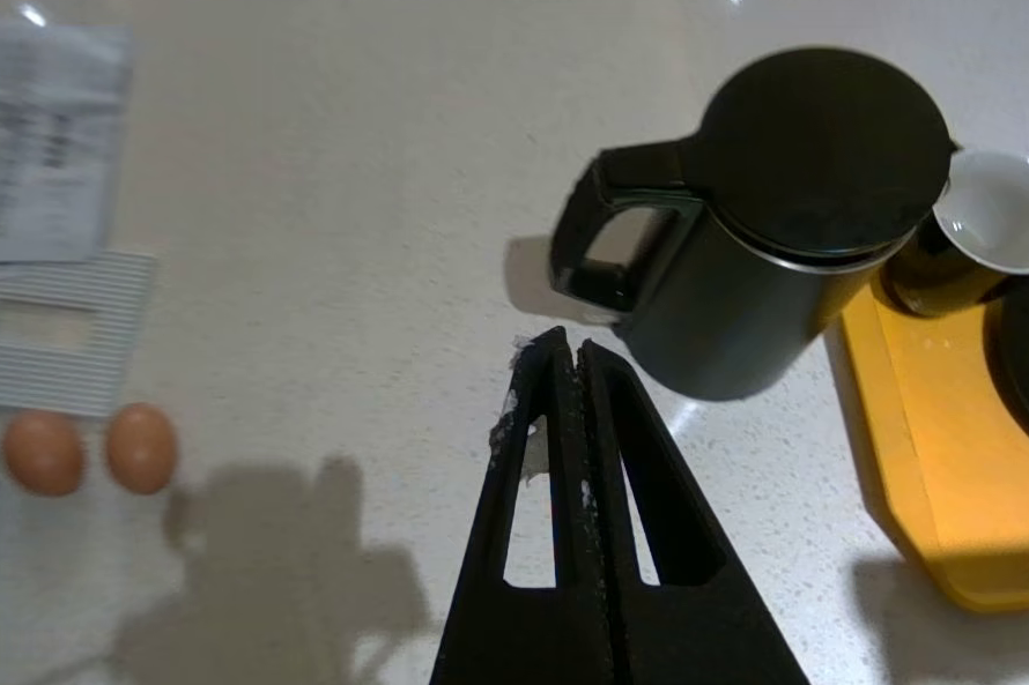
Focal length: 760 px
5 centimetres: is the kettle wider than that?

Yes.

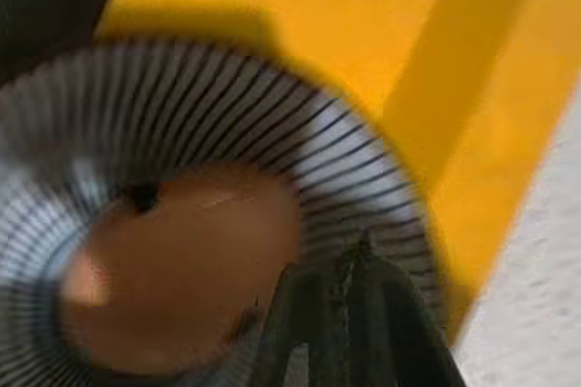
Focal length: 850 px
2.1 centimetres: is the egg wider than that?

Yes.

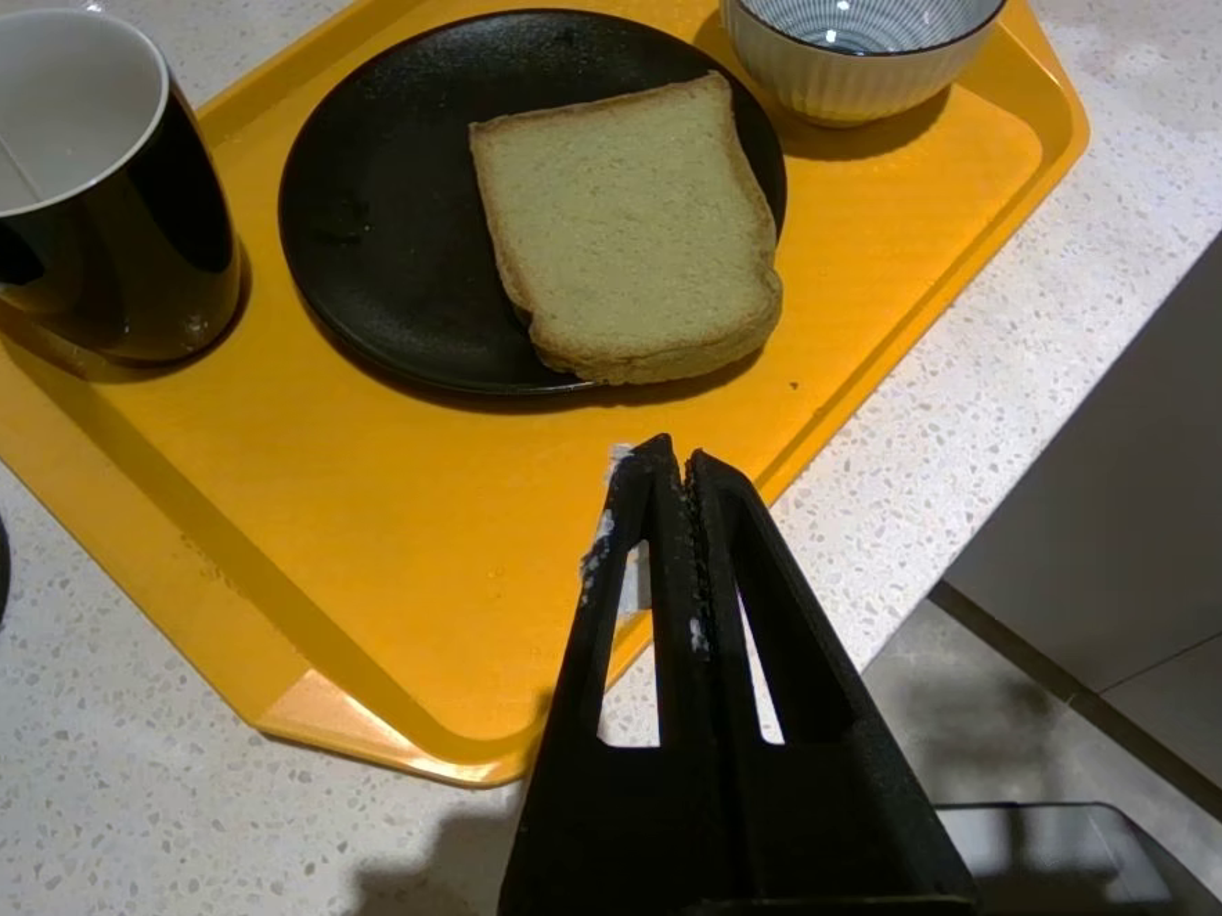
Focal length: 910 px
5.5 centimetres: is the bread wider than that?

Yes.

